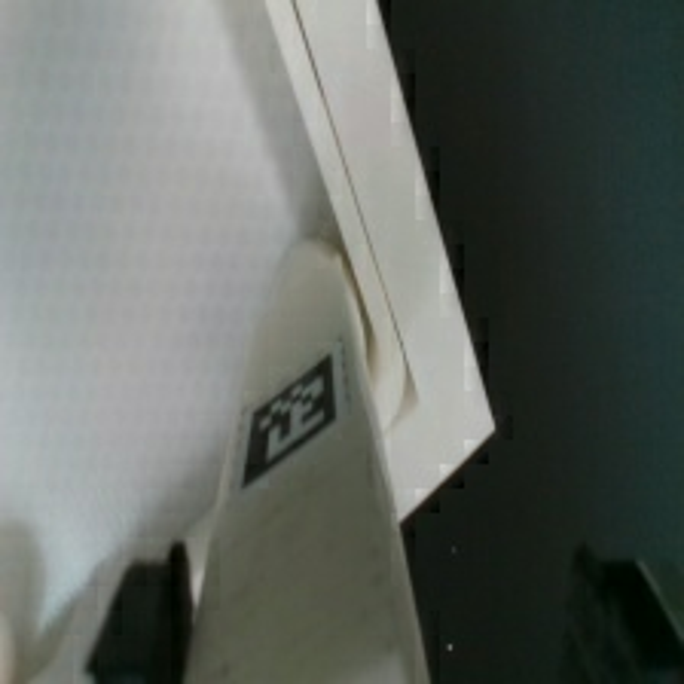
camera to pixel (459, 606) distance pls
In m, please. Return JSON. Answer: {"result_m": 0.219}
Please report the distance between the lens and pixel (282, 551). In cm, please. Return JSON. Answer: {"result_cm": 8.3}
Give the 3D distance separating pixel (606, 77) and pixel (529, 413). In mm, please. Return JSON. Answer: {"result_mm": 78}
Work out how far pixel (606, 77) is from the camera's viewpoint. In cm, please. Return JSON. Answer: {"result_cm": 17.6}
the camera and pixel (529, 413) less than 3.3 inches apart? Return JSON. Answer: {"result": false}
